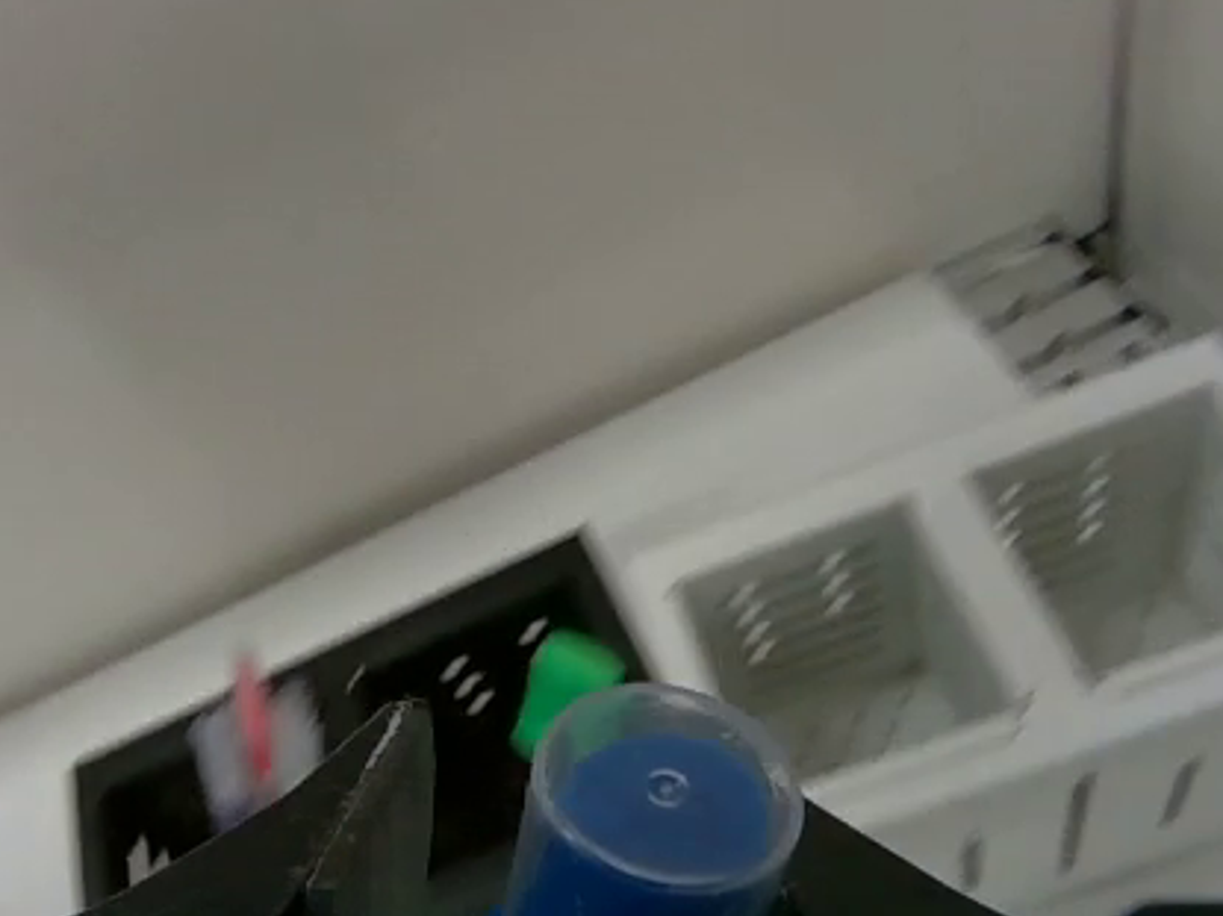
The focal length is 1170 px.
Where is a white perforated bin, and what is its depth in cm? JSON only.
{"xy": [1088, 734], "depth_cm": 28.7}
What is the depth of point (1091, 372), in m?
0.512
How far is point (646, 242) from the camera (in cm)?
49.3
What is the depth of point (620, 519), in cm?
52.1
